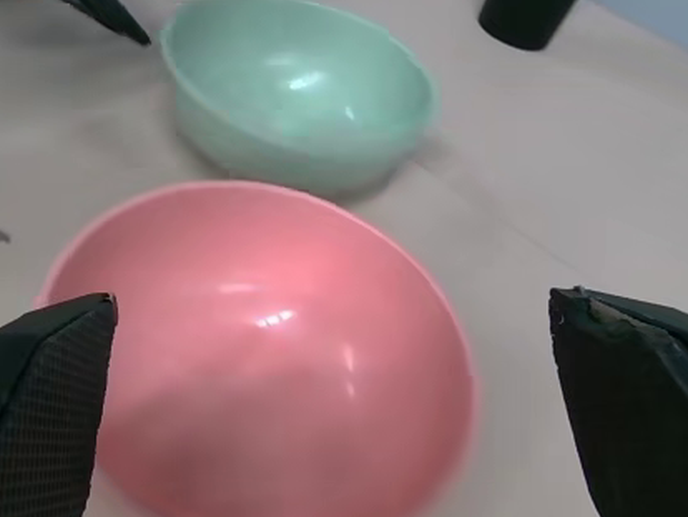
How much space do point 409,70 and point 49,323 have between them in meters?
0.301

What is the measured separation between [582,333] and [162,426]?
0.167 metres

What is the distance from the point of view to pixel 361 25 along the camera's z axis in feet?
1.194

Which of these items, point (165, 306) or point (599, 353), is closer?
point (599, 353)

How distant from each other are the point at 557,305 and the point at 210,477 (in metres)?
0.151

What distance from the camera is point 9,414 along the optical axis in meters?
0.063

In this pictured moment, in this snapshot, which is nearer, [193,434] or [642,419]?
[642,419]

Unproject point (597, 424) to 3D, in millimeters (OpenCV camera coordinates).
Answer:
(32, 21, 89)

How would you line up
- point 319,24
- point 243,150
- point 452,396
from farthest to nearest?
point 319,24, point 243,150, point 452,396

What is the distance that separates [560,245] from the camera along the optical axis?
37.2cm

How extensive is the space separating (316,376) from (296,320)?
24 millimetres

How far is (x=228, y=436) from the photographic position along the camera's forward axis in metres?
0.228

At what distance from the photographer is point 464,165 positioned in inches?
15.61

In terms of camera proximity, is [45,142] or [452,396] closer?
[452,396]

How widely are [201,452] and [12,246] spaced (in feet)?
0.380

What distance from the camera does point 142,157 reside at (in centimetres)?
31.0

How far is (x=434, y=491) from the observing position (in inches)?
7.60

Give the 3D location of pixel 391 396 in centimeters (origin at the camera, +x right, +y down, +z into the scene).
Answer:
(1.7, 5.0, 24.3)

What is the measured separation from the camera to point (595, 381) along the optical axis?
0.089 m

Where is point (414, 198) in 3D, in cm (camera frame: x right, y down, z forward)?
(3.7, -3.2, 35.9)

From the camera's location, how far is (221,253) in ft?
0.827

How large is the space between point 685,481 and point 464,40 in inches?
19.27

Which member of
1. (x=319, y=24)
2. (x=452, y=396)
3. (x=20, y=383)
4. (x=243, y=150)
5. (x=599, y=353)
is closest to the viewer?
(x=20, y=383)
